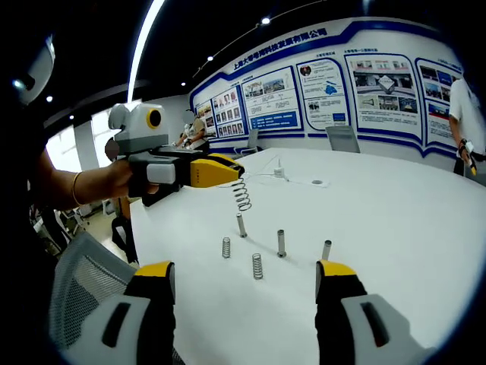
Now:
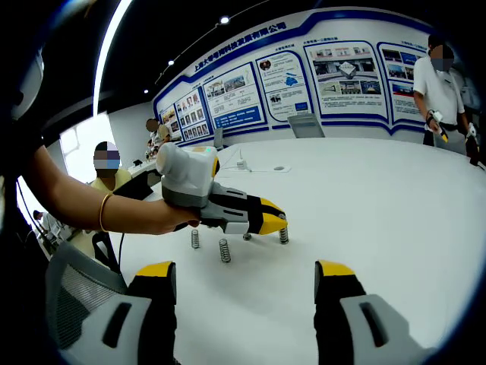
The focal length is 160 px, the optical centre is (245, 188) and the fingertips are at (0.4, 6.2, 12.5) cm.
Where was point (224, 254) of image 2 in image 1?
[257, 269]
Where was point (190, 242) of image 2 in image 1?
[220, 250]
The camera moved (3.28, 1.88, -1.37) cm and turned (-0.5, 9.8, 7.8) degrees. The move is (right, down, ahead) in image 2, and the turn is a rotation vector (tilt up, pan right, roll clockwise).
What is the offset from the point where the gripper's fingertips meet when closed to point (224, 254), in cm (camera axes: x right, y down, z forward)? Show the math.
Match in image 1: (257, 269)
Lens distortion: too large to triangulate
Estimated depth: about 26.2 cm
Right of the camera: about -3.7 cm
Down from the camera: about 11.6 cm
Offset = (right, down, depth) - fingertips = (-3.7, 11.6, 26.2) - (0.4, 6.2, 12.5) = (-4.1, 5.4, 13.7) cm
Would closing now pinch that exact spot? no
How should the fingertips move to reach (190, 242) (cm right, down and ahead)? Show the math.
Match in image 1: (220, 250)
Lens distortion: too large to triangulate
Estimated depth: about 32.1 cm
Right of the camera: about -12.1 cm
Down from the camera: about 11.9 cm
Offset = (right, down, depth) - fingertips = (-12.1, 11.9, 32.1) - (0.4, 6.2, 12.5) = (-12.5, 5.7, 19.6) cm
Would closing now pinch that exact spot? no
